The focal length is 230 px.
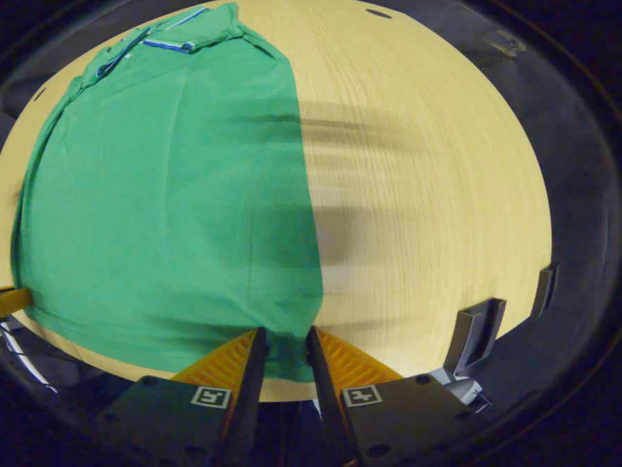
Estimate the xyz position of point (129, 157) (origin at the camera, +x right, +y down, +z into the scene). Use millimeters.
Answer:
(-145, -72, 127)

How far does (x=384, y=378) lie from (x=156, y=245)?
16.1 centimetres

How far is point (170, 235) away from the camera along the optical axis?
0.13 metres

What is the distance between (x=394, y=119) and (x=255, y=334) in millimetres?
208

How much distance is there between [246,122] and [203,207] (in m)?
0.08

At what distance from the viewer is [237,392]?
65 mm

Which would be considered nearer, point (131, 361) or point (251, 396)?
point (251, 396)

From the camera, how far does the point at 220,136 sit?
13.9 centimetres

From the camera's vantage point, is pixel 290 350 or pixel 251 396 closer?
pixel 251 396

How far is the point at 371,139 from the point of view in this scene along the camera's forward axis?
0.15 m

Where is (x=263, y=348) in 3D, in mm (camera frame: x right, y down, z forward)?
(-25, 76, 111)

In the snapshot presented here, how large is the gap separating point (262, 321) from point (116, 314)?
0.12 meters

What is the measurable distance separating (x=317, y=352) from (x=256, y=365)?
3.4cm

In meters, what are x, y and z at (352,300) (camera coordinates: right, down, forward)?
(0.029, 0.051, 0.144)

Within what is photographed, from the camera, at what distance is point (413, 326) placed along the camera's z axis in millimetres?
148

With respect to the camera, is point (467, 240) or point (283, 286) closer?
point (283, 286)

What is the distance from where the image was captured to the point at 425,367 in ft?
0.48

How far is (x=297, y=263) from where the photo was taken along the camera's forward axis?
13.9 cm

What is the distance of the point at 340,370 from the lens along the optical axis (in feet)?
0.29

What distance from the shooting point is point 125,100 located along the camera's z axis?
4.92 inches
